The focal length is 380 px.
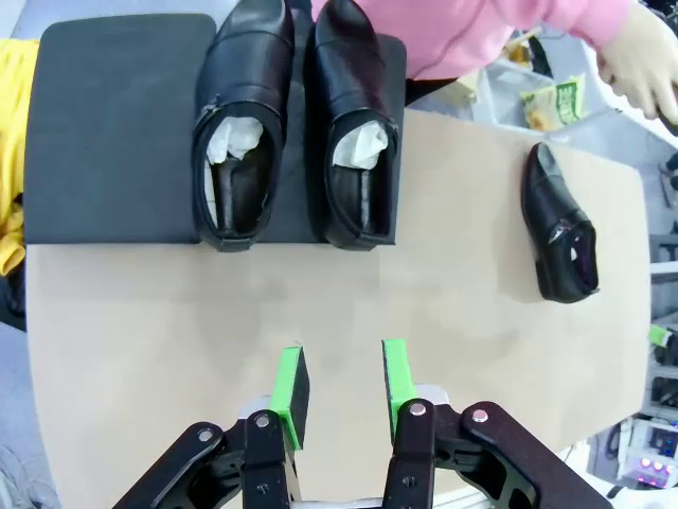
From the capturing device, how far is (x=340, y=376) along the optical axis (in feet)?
1.590

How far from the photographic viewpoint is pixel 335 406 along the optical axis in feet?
1.575

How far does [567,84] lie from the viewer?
1535 mm

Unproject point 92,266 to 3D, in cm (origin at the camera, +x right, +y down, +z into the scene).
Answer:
(-30.1, 0.7, 39.9)

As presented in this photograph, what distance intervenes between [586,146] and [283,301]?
2.267 metres

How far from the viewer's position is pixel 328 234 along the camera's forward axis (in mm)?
381

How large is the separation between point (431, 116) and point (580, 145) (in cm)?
193.4

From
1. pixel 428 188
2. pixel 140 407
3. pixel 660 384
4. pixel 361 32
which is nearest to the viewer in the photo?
pixel 361 32

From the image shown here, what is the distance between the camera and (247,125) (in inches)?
12.68

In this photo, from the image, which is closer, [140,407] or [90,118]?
[90,118]

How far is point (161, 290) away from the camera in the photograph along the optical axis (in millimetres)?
425

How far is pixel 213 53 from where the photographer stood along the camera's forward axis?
0.323 meters

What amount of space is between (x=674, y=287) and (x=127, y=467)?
3.346 metres

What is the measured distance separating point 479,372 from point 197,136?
1.641 ft

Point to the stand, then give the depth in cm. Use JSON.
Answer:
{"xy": [106, 127], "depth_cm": 33.2}

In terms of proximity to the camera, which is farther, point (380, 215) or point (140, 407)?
point (140, 407)

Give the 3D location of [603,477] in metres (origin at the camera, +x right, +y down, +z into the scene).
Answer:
(1.737, 1.436, 1.832)

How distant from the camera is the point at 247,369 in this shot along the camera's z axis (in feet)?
1.476
